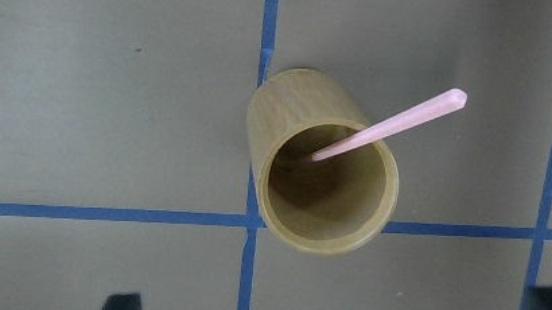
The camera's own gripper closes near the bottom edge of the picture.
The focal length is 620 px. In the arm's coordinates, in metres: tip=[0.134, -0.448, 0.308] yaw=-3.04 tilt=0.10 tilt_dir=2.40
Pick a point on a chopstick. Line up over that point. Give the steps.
Chopstick: pixel (388, 126)
Where the gripper would land: (281, 121)
Gap right in the image: about 0.050 m
Gap up in the image: about 0.008 m
Image right, in the arm's axes = (cos(yaw), sin(yaw)) = (cos(-3.04), sin(-3.04)) = (-0.995, -0.101)
Image up, in the arm's axes = (-sin(yaw), cos(yaw)) = (0.101, -0.995)
Move = gap right * image right + gap up * image up = 0.050 * (-0.995, -0.101) + 0.008 * (0.101, -0.995) = (-0.049, -0.013) m
Goal = tip + move = (0.134, -0.448) + (-0.049, -0.013) = (0.085, -0.461) m
Length of the move = sqrt((-0.049)^2 + (-0.013)^2) = 0.051 m
Lined up before the move (within 0.02 m)? 0.051 >= 0.02, so no
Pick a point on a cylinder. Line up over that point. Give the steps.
Cylinder: pixel (323, 182)
Where the gripper would land: (281, 121)
Gap right in the image: about 0.033 m
Gap up in the image: about -0.062 m
Image right, in the arm's axes = (cos(yaw), sin(yaw)) = (cos(-3.04), sin(-3.04)) = (-0.995, -0.101)
Image up, in the arm's axes = (-sin(yaw), cos(yaw)) = (0.101, -0.995)
Move = gap right * image right + gap up * image up = 0.033 * (-0.995, -0.101) + (-0.062) * (0.101, -0.995) = (-0.039, 0.058) m
Goal = tip + move = (0.134, -0.448) + (-0.039, 0.058) = (0.095, -0.390) m
Length of the move = sqrt((-0.039)^2 + 0.058^2) = 0.070 m
Lined up before the move (within 0.02 m)? 0.070 >= 0.02, so no
